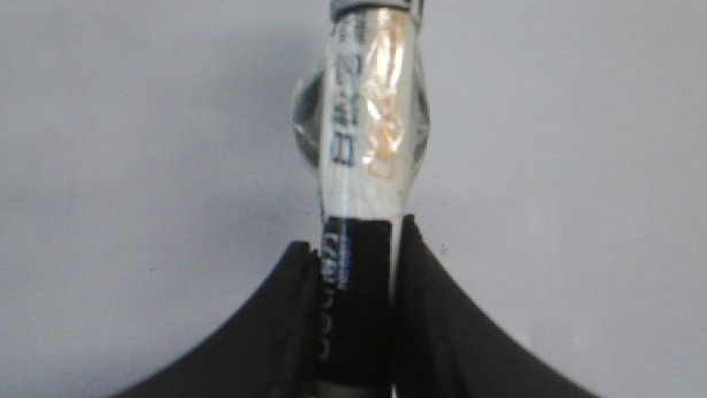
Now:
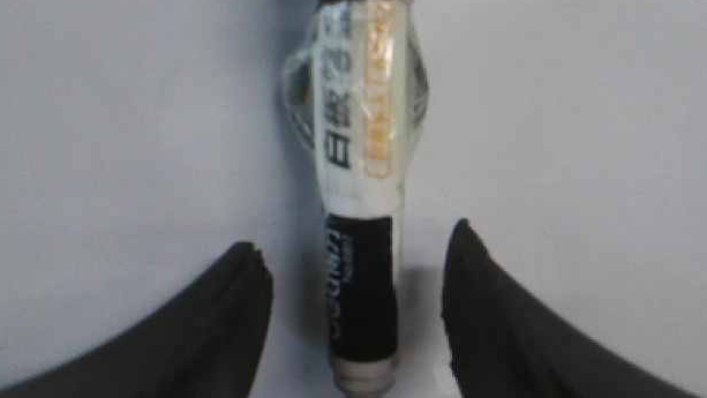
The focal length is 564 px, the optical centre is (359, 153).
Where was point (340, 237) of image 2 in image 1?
moved
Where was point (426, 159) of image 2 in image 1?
[425, 163]
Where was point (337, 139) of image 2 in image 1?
moved
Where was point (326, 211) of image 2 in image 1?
moved
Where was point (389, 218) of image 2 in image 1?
moved
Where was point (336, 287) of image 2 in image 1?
moved
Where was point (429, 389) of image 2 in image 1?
hidden
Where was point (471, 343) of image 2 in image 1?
on the gripper
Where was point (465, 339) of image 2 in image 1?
on the gripper
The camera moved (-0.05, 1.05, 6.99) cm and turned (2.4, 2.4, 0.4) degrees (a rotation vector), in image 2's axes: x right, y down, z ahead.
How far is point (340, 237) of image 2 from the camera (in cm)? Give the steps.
In image 1: it moved, so can't triangulate
Depth by eye ≈ 10.4 cm
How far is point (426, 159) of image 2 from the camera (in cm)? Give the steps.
In image 1: (425, 163)
Lens distortion: small
Corrected for the turn = (425, 163) rotated by (-2.4, -2.4, -0.4) degrees = (401, 186)
Parallax in y = 186 - 159 = 27 px
Pixels from centre = 186 - 153 = 33 px
Depth = (focal length × move down - pixels from centre × move ahead) / parallax = (564 × 1.05 - 33 × 6.99) / 27 = (592.2 - 230.67) / 27 = 361.53 / 27 = 13.4 cm
